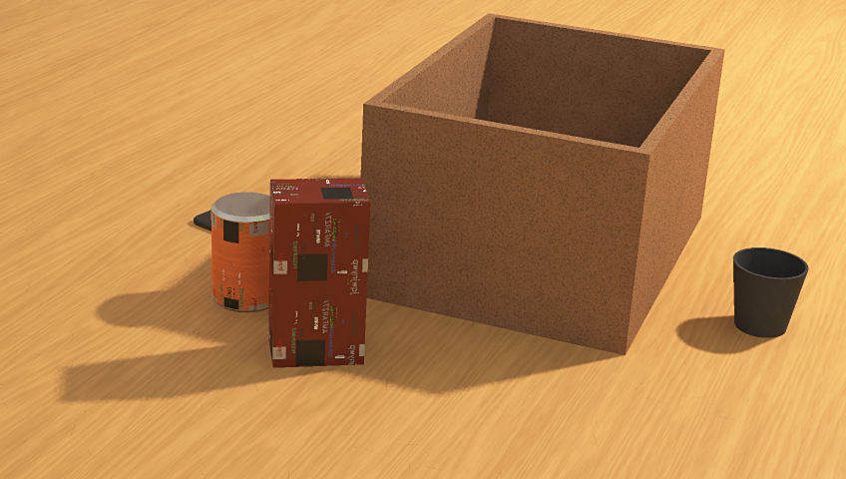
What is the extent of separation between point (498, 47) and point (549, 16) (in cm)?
86.0

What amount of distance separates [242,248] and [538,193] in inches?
12.15

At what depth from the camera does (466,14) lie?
264.6 cm

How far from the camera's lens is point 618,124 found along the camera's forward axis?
181.1cm

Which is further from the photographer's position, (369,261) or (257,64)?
(257,64)

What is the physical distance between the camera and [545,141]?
1432 mm

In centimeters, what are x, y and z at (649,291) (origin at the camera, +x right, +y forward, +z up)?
(24.4, 155.9, -5.6)

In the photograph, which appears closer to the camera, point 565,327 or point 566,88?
point 565,327

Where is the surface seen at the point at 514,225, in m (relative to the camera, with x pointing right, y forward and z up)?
(0.093, 1.478, 0.015)

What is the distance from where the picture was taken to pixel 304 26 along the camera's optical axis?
8.269 feet

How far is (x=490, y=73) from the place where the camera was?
1845 mm

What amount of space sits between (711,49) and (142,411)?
0.820m

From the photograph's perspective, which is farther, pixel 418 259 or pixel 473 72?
pixel 473 72

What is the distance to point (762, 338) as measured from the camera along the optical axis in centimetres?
153.7

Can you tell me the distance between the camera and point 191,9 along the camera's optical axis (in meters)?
2.581

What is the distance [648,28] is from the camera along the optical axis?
8.608 feet

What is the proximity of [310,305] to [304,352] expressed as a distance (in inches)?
2.03
